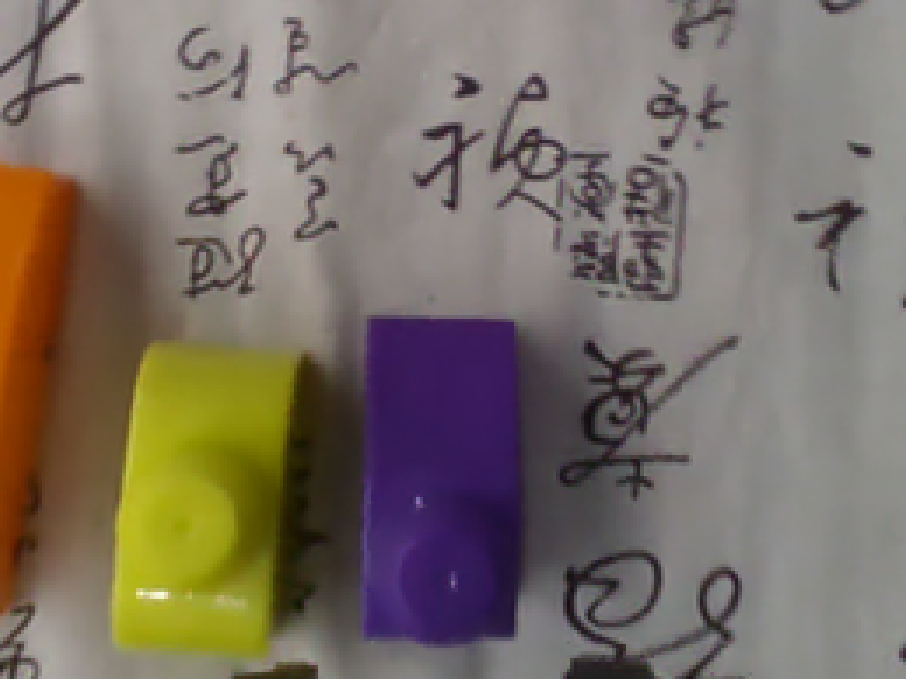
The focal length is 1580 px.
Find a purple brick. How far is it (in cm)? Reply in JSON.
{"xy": [446, 477], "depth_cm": 30.6}
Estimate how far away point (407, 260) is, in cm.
34.4
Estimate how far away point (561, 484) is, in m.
0.345
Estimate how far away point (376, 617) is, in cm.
30.0
